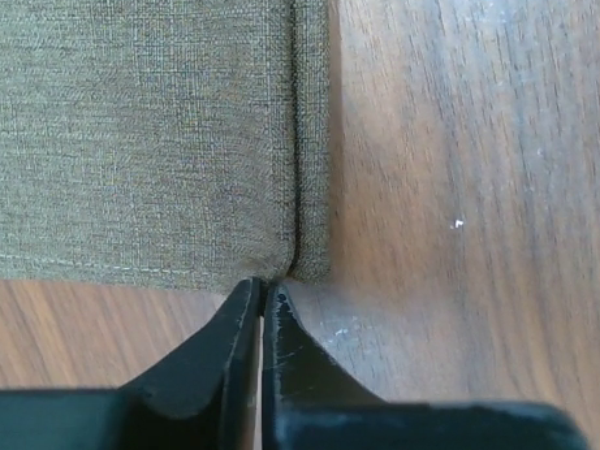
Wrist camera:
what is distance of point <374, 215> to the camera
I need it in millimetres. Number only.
158
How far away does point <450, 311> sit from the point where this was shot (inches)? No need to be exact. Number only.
6
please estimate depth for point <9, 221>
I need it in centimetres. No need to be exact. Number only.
17
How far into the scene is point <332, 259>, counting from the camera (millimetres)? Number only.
164
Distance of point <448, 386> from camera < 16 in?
Yes
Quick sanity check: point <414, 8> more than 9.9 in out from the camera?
No
